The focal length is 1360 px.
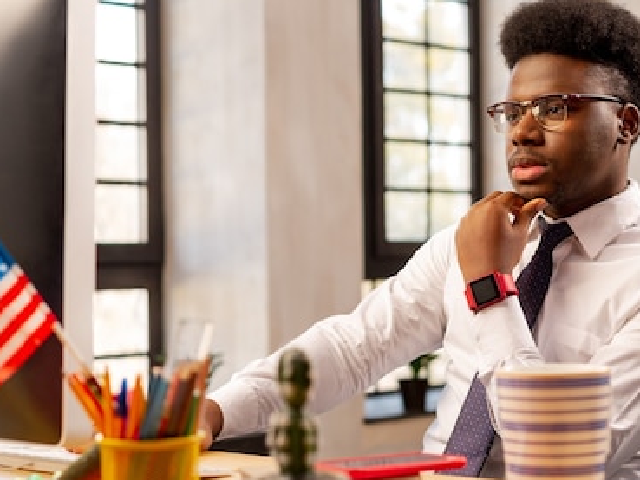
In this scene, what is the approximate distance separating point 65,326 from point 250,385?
72 cm

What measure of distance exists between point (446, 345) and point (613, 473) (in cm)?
39

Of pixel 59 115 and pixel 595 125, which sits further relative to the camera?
pixel 595 125

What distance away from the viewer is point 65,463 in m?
1.59

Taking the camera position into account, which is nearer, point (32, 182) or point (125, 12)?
point (32, 182)

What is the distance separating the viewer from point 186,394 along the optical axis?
107 centimetres

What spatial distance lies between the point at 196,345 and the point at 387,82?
4545 mm

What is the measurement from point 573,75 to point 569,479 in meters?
1.06

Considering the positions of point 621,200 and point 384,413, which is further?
point 384,413

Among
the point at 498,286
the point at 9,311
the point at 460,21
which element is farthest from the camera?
the point at 460,21

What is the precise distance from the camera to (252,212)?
455 cm

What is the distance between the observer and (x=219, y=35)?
463 cm

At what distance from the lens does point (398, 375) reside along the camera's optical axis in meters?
5.49

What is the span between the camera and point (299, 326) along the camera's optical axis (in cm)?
466

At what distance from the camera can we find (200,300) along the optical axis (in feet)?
15.4

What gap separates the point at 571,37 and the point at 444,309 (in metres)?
0.49

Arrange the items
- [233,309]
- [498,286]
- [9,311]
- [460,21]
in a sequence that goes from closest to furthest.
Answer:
[9,311] < [498,286] < [233,309] < [460,21]

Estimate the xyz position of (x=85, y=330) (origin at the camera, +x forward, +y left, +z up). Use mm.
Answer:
(1257, 216, -83)

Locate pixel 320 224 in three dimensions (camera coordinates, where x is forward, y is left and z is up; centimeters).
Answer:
(473, 0, 5)

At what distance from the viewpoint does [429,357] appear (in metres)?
5.55

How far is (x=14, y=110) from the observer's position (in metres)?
1.28

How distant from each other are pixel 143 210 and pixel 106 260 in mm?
234

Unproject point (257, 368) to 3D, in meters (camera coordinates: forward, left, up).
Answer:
(1.99, 0.09, -0.19)
